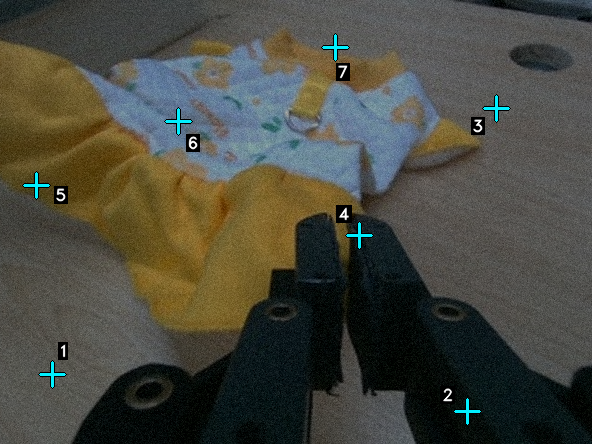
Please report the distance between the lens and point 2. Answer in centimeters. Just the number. 5.1
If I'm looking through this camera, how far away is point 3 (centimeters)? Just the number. 29.4
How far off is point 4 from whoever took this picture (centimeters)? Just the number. 9.4
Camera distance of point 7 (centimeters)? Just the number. 38.2
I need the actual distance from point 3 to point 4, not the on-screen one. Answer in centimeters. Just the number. 25.7
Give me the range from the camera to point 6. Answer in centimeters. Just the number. 25.1
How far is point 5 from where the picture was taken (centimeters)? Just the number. 21.2
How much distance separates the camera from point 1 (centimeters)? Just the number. 19.0
